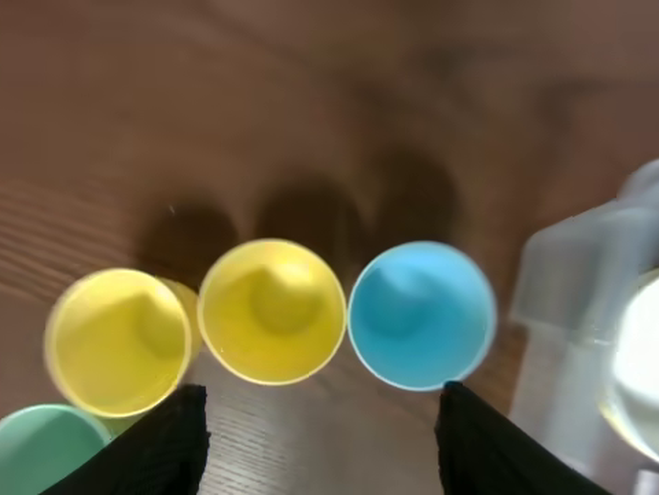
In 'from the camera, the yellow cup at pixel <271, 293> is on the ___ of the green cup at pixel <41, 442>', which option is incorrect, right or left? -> left
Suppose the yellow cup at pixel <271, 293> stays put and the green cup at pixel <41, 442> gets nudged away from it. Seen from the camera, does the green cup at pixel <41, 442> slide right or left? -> left
